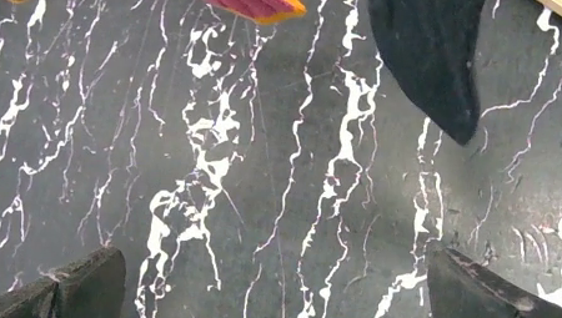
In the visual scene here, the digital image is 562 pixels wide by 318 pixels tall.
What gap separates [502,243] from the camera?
323 mm

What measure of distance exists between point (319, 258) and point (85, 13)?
1.005 ft

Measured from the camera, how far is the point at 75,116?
0.473m

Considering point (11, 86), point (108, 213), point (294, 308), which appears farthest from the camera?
point (11, 86)

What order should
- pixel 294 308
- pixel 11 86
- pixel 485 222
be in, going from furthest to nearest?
pixel 11 86, pixel 294 308, pixel 485 222

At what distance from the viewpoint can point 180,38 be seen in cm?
44.8

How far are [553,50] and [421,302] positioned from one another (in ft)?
0.587

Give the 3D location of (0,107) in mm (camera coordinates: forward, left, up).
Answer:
(509, 257, 46)

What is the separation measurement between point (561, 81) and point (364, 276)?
17.4 centimetres

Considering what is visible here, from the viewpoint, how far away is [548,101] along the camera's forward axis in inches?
13.04

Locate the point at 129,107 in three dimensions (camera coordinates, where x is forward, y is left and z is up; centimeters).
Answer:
(45.3, 12.4, 4.1)

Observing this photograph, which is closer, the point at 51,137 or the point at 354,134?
the point at 354,134

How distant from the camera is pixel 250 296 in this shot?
37.8cm

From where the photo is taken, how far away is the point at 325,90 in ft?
1.278

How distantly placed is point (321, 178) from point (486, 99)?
0.120m

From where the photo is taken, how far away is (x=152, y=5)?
46.6 centimetres

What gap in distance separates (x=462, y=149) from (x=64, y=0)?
377mm

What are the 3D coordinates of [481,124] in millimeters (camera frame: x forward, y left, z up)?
(344, -129, 22)

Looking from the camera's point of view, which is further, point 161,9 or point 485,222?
point 161,9

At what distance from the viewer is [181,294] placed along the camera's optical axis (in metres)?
0.399

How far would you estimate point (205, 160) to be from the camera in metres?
0.415

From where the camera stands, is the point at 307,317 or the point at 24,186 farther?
the point at 24,186

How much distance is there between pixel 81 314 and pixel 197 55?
34.0 centimetres
